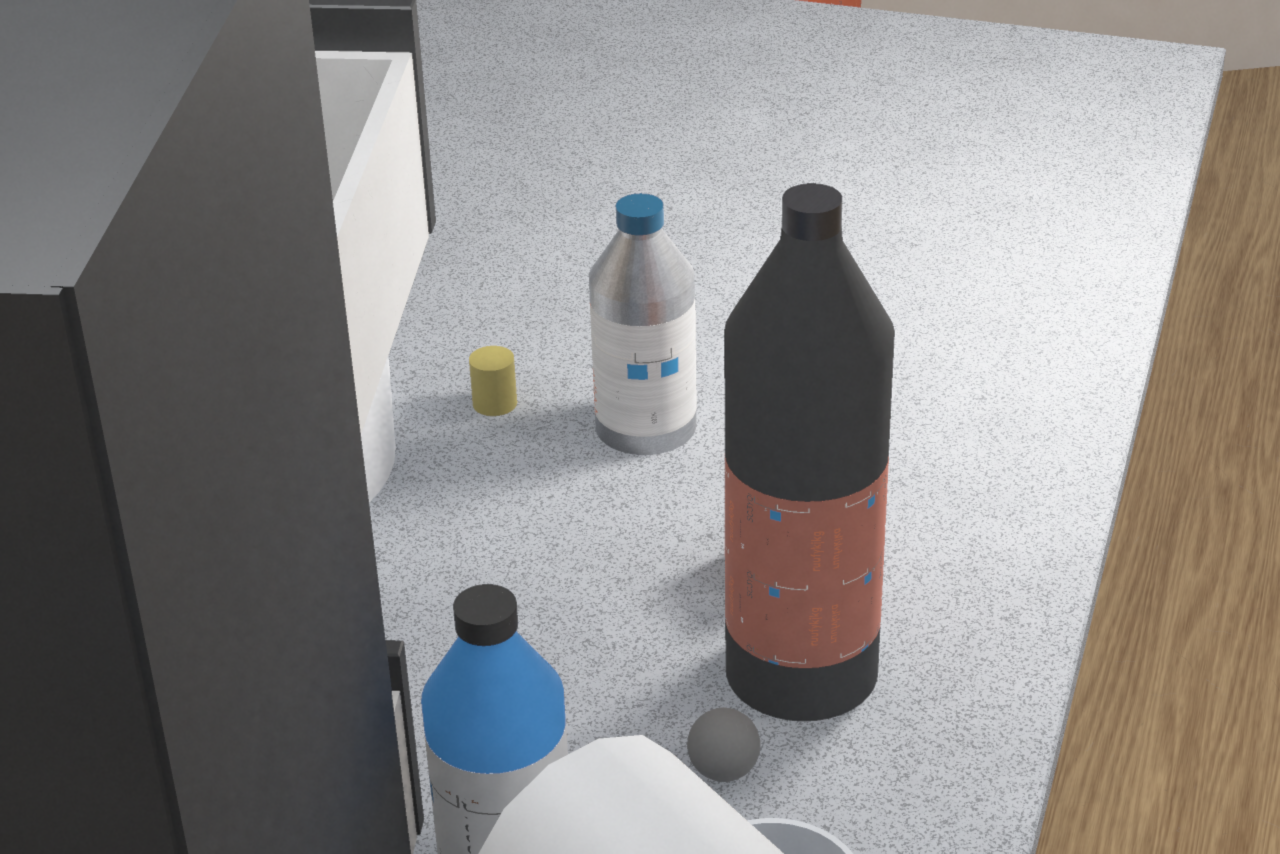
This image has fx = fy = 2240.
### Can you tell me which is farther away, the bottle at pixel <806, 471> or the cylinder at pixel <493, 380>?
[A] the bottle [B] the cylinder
[B]

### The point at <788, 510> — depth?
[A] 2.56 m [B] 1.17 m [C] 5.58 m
[B]

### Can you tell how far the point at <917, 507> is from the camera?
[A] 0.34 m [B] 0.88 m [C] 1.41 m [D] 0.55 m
[C]

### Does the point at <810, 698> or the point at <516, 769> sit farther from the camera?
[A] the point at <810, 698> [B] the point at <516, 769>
[A]

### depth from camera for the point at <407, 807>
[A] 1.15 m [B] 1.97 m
[A]

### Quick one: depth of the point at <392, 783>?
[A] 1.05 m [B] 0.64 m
[A]

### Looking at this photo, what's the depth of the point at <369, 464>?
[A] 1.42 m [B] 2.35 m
[A]

